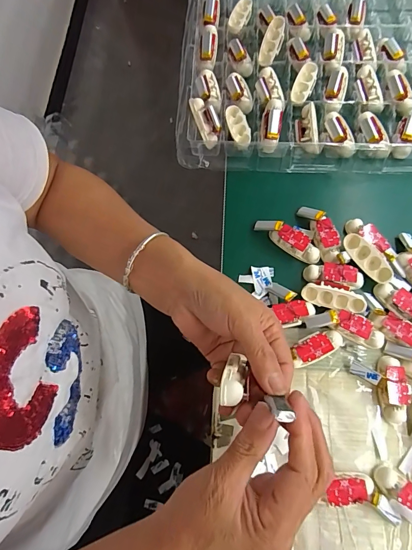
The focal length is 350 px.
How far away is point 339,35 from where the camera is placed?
49.7 cm

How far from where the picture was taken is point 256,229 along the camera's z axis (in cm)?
42.3

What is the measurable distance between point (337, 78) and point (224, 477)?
0.49m

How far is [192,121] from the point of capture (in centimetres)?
45.4

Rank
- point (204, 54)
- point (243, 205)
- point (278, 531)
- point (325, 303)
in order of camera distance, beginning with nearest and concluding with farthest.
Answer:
point (278, 531)
point (325, 303)
point (243, 205)
point (204, 54)

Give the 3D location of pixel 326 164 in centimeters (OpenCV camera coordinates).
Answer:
(15.5, -14.1, 44.8)

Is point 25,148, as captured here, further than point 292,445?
Yes

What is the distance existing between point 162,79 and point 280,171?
5.318 feet

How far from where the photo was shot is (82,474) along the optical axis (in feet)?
1.20

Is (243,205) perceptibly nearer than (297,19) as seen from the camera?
Yes

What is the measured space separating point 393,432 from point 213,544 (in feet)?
0.73

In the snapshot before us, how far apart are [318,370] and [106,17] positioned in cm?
208.1

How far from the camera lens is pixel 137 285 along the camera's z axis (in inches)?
12.75

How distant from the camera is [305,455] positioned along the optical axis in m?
0.22

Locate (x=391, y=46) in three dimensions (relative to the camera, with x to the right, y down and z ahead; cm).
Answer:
(25.8, -31.9, 48.8)

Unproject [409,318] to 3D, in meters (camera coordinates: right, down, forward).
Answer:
(0.214, 0.046, 0.368)

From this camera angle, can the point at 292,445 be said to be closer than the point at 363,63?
Yes

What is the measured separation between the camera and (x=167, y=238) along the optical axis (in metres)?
0.32

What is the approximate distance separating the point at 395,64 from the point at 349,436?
48.1 centimetres

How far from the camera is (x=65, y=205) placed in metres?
0.35

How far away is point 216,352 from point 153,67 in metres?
1.86

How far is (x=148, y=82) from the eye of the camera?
1.80 m

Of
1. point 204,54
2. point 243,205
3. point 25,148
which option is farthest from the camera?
point 204,54
